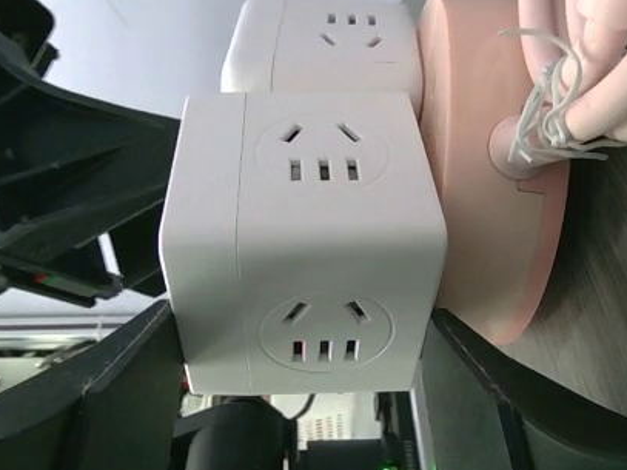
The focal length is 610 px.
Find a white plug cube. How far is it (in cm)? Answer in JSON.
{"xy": [304, 235], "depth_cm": 12.0}
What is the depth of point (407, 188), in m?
0.13
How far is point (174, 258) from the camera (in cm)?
12.0
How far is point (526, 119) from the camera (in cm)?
12.2
